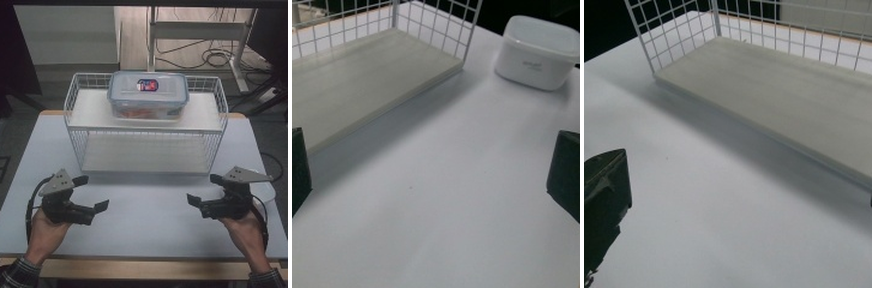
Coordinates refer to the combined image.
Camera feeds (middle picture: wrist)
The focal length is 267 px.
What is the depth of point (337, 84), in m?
0.335
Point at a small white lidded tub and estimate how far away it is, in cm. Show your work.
Pixel: (539, 52)
Edges: (501, 43), (577, 64)
Apparent span = √((577 - 501)² + (64 - 43)²) = 79 px
Real span ≈ 10.9 cm
Depth = focal length · real span / apparent span = 267 · 10.9 / 79 = 36.8 cm
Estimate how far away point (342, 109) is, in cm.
30.1
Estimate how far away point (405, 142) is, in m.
0.297
